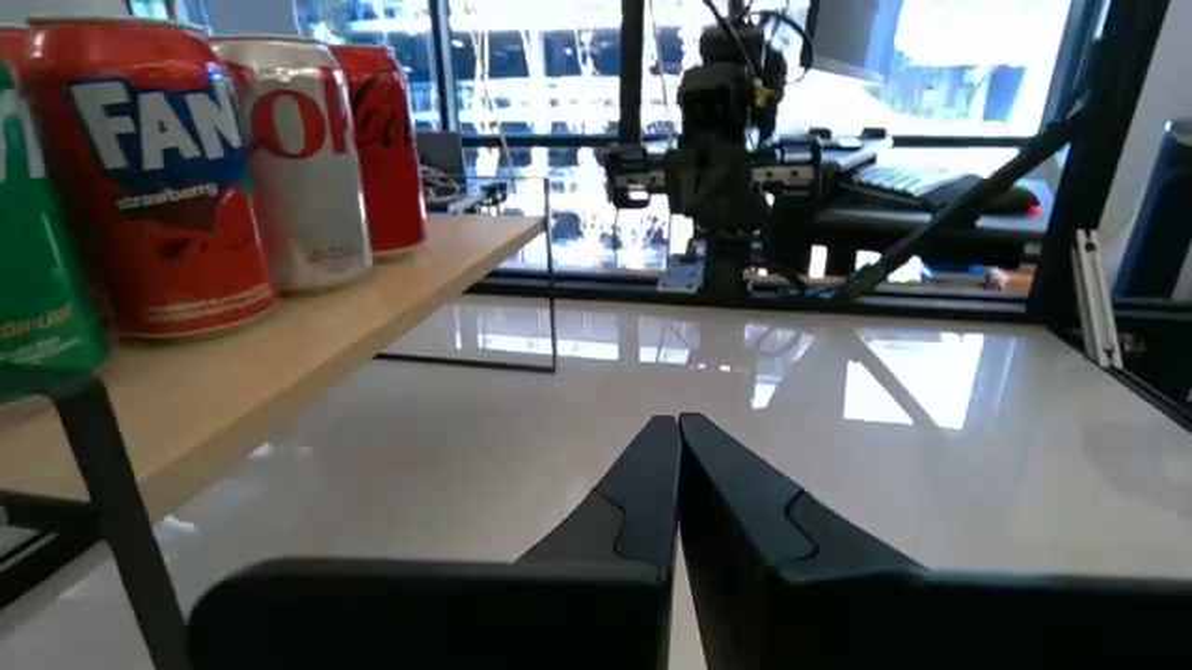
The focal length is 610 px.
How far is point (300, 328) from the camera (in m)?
0.271
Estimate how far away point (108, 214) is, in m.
0.226
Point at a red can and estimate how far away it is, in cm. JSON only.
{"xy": [379, 86], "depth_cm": 33.9}
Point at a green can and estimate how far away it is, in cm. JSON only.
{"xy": [51, 328], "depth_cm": 19.6}
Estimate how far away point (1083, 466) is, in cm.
42.6
